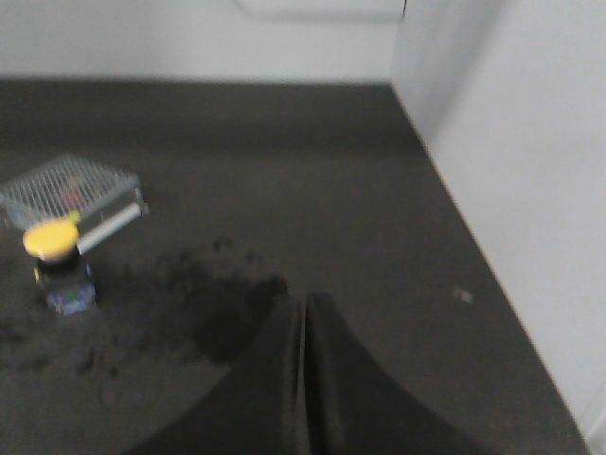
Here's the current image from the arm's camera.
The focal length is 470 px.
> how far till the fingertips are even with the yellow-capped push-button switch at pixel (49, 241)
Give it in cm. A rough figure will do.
23
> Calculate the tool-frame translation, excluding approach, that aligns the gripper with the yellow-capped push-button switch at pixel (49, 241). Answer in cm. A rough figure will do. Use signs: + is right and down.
[-19, 8]
